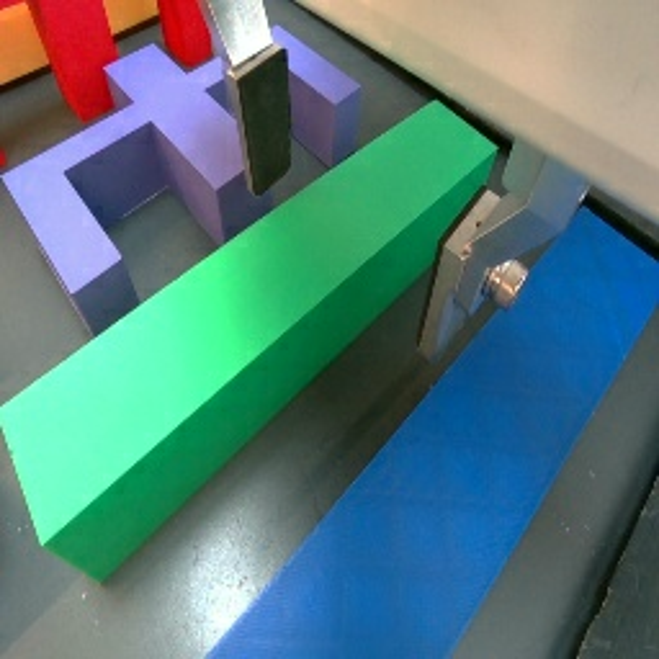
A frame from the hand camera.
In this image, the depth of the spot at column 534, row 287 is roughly 0.142m.
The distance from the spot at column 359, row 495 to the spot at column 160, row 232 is 0.146m.
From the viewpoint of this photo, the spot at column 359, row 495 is 0.107m away.
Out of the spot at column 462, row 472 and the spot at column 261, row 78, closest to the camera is the spot at column 462, row 472.
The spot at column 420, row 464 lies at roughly 0.111m from the camera.
